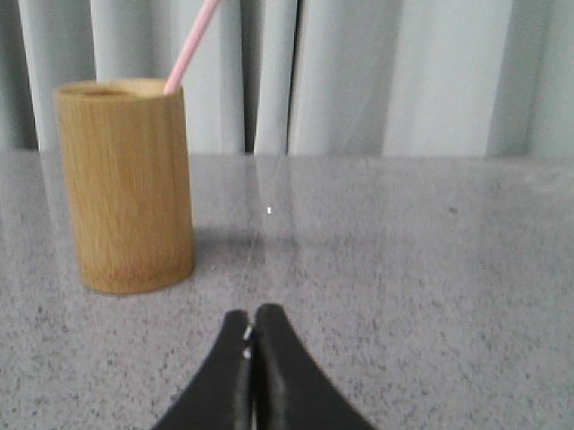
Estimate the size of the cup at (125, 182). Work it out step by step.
Real span ≈ 14.6 cm
Edge pixels: (117, 81), (134, 291)
Span in pixels = √((134 - 117)² + (291 - 81)²) = 211 px
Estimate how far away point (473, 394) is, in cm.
26.6
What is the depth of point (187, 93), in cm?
69.7
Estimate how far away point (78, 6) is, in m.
0.694
